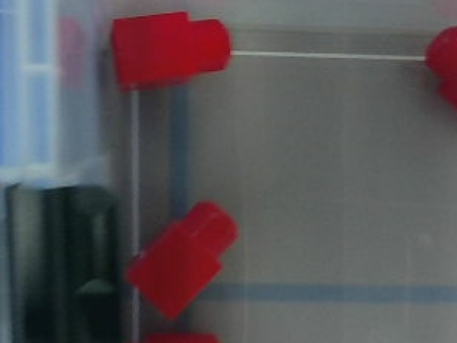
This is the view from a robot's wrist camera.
(1) Tell me how long the red block seen at <178, 265> is, end to end.
Solution: 54 mm.
(2) Tell me the width of the red block seen at <178, 265> in the real world.
Solution: 30 mm.
(3) How far does the camera sit from the red block seen at <178, 265>?
Solution: 313 mm.
